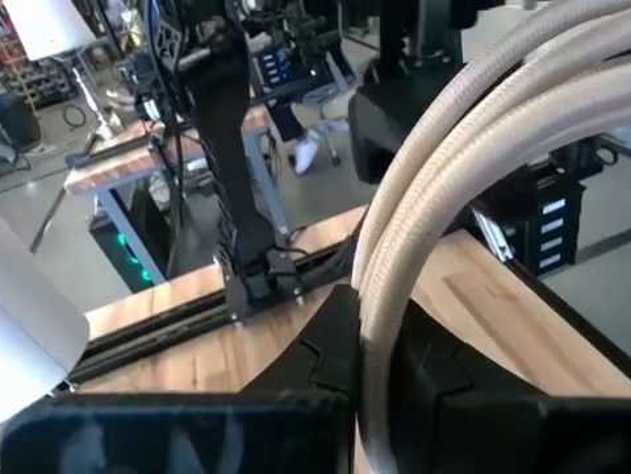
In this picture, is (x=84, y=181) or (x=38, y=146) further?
(x=38, y=146)

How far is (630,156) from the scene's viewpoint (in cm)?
264.0

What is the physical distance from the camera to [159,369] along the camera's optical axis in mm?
693

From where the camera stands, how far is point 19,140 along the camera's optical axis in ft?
15.517

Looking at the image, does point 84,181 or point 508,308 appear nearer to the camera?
point 508,308

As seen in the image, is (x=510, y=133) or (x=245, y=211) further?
(x=245, y=211)

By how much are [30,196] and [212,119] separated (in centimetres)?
481.9

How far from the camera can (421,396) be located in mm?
63

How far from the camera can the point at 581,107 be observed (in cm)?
6.6

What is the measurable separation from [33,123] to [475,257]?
539.8 centimetres

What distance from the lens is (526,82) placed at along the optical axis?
7.3 centimetres

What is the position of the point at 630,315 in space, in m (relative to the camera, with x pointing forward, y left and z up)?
(1.742, -1.339, -0.332)

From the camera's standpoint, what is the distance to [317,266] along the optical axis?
0.775 m

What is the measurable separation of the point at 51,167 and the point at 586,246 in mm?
5223

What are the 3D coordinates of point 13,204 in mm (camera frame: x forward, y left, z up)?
(4295, 2990, 319)

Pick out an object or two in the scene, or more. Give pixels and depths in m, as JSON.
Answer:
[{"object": "coil", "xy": [370, 328], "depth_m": 0.082}]

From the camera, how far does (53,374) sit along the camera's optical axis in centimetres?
45.3

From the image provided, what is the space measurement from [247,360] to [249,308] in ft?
0.315
